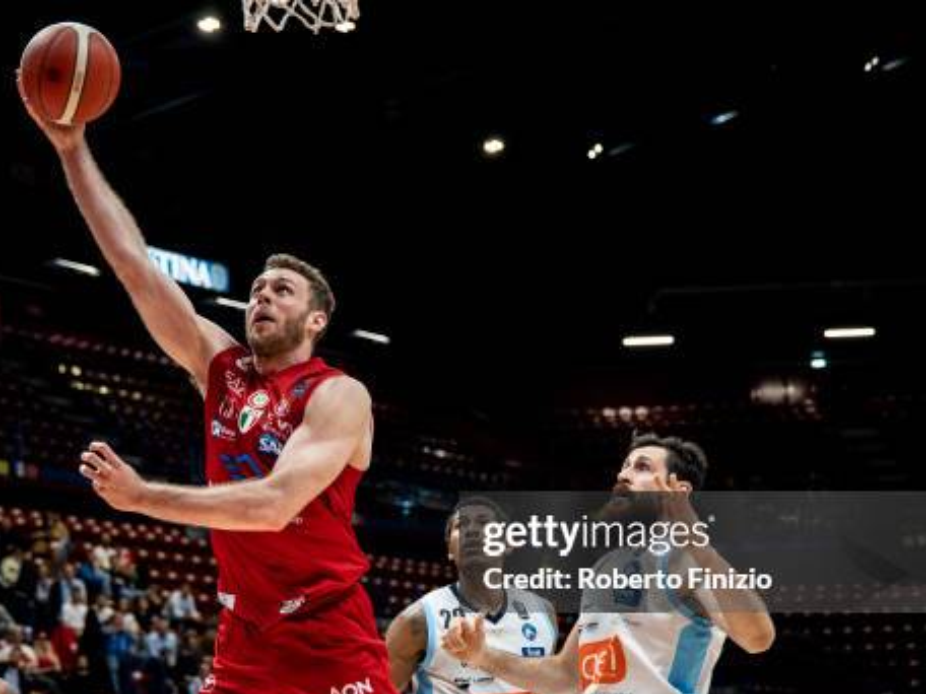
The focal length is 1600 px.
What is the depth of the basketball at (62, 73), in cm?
462.1
